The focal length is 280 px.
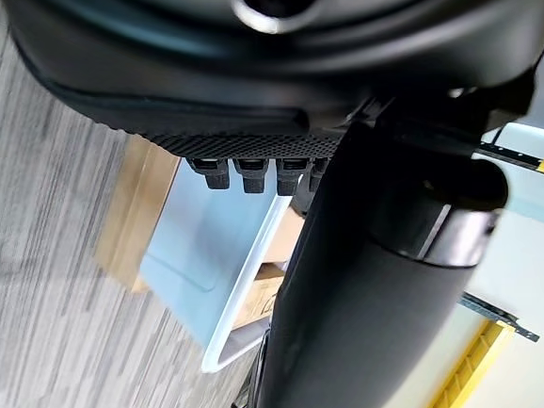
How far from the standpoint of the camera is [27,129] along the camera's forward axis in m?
0.56

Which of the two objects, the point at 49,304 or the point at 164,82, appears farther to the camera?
the point at 49,304

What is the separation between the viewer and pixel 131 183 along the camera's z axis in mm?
693

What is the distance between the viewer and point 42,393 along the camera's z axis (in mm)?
790

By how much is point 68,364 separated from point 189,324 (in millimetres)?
544

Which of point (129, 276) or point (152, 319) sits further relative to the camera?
point (152, 319)

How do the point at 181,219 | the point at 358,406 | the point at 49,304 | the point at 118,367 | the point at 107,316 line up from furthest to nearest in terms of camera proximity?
the point at 118,367 > the point at 107,316 > the point at 49,304 > the point at 181,219 > the point at 358,406

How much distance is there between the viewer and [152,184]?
66.0 cm

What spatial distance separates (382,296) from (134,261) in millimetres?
720

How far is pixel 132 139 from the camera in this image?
704 mm

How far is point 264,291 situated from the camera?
2.221 feet

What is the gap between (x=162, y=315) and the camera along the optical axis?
1.08m

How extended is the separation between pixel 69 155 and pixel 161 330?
770 millimetres

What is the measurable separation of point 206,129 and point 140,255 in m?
0.68

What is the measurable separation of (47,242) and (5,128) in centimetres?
26.0

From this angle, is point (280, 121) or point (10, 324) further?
point (10, 324)

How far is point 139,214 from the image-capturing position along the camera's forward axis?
2.203ft

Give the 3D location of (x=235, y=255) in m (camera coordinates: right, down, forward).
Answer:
(-0.066, 0.096, 0.521)

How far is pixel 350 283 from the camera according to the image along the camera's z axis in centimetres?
5.3

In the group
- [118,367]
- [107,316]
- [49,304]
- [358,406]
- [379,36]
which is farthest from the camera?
[118,367]

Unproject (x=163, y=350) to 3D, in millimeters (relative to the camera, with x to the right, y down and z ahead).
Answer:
(-450, 607, 1169)

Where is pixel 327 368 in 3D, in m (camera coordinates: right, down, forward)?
(0.012, 0.037, 0.062)

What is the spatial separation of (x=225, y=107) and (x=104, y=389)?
1275 millimetres
